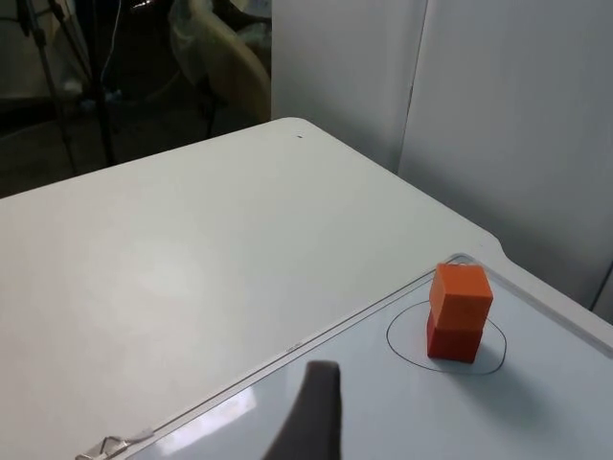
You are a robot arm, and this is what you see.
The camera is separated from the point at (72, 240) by 31.1 in.
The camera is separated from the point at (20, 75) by 99.4 in.
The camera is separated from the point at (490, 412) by 23.6 in.
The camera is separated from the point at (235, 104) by 84.5 in.
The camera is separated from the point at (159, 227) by 32.4 in.
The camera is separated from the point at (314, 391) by 4.0 in.
